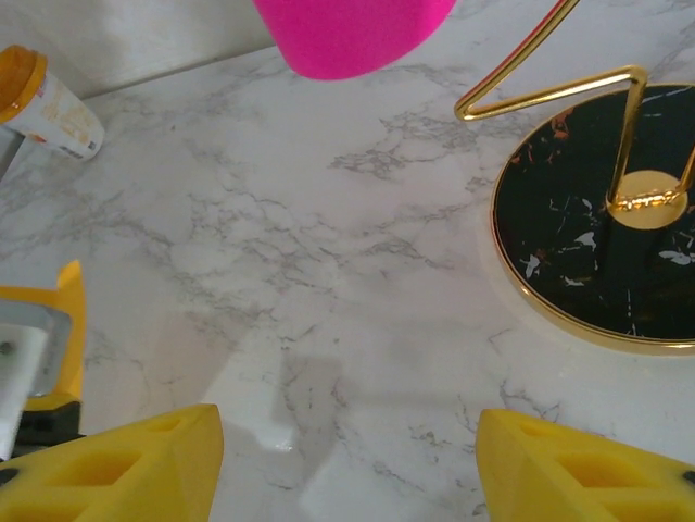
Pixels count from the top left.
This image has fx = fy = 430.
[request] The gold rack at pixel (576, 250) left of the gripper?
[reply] no
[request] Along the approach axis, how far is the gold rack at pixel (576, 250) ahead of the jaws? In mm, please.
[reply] 140mm
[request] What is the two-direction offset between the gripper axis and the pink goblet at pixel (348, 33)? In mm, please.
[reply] left: 2mm and up: 84mm
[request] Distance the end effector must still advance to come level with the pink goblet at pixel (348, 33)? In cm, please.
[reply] 11.4cm
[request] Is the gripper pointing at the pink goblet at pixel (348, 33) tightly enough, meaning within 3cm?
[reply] no
